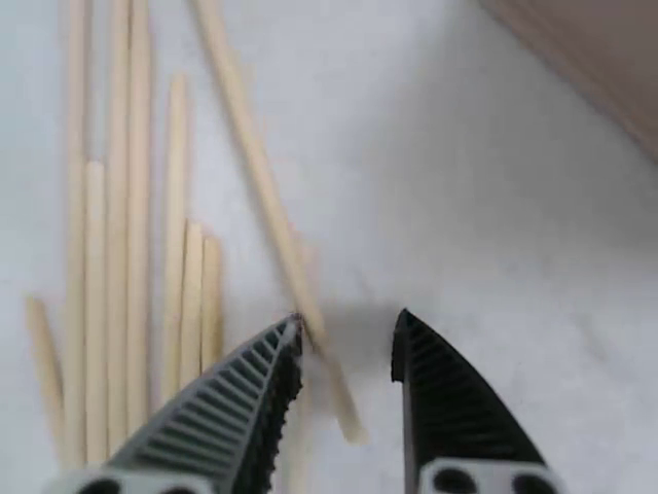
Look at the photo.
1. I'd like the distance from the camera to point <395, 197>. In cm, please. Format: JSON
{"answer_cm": 13.8}
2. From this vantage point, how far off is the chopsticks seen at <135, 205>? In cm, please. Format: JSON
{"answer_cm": 14.4}
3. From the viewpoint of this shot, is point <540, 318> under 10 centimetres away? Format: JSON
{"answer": false}
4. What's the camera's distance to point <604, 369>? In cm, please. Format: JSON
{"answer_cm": 14.4}
